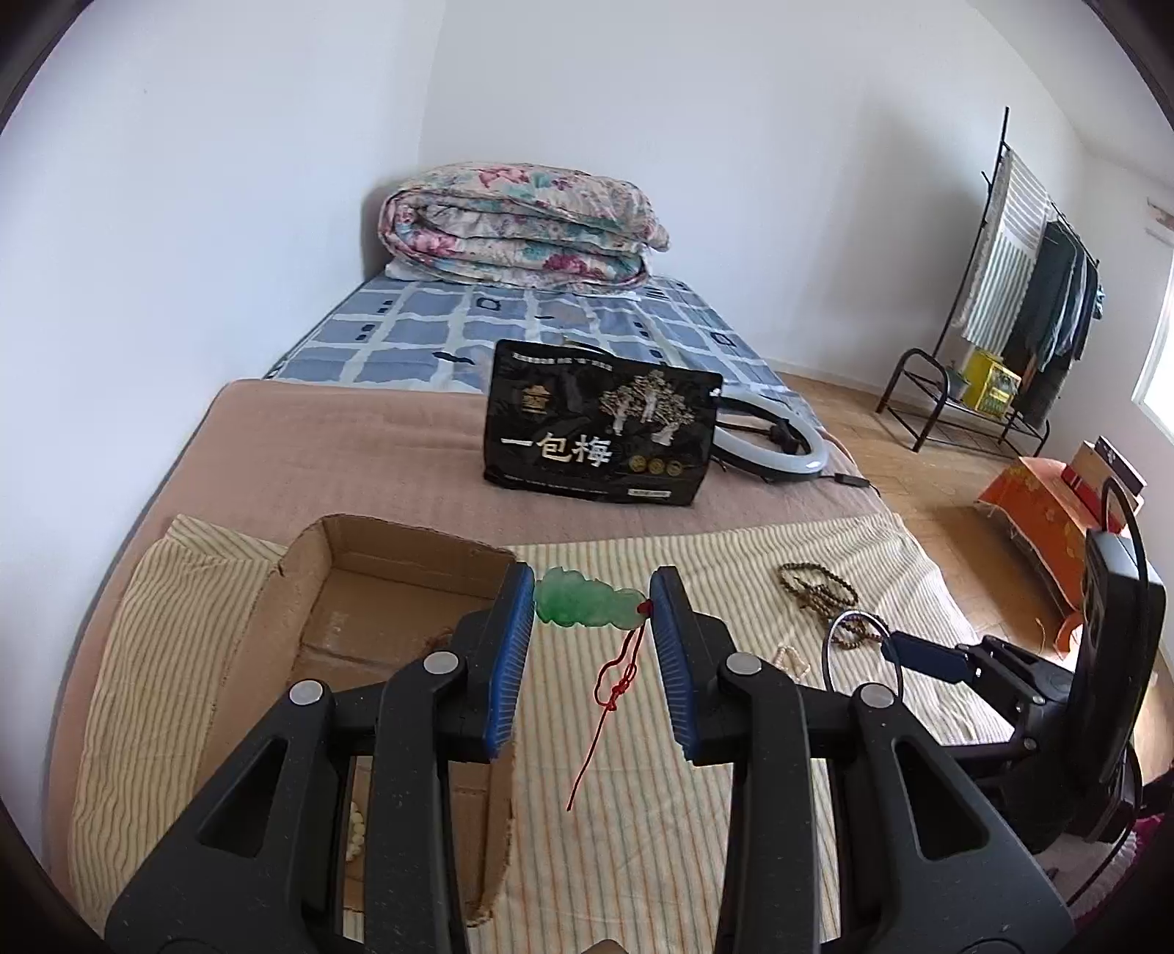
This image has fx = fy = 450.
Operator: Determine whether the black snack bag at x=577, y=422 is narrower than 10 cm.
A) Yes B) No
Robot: B
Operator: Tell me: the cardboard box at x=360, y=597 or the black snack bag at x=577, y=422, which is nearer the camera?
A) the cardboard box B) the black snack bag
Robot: A
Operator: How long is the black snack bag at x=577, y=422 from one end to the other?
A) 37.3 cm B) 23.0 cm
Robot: B
